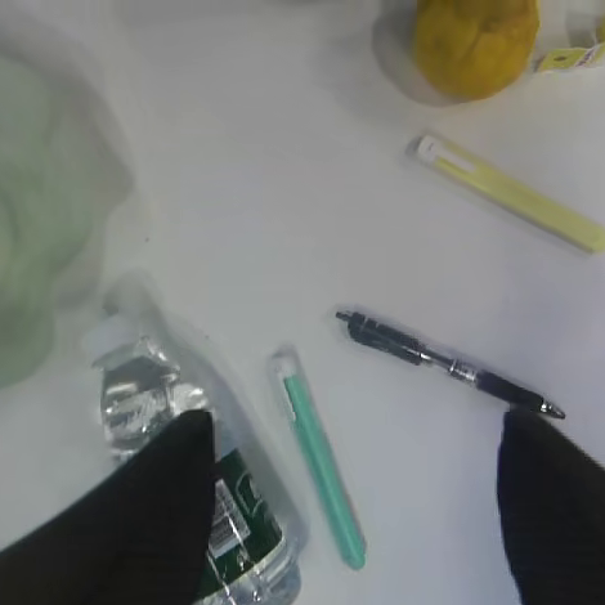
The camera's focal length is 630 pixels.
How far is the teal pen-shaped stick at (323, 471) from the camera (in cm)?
36.1
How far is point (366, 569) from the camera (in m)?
0.372
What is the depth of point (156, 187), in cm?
38.7
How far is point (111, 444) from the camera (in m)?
0.375
